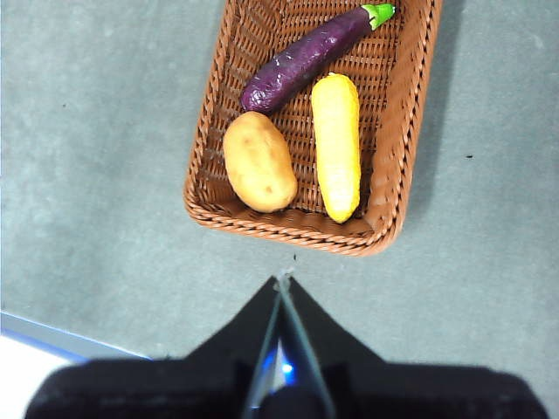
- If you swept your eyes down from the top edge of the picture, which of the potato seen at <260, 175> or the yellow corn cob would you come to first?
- The yellow corn cob.
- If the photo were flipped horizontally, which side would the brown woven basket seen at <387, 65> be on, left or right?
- Left.
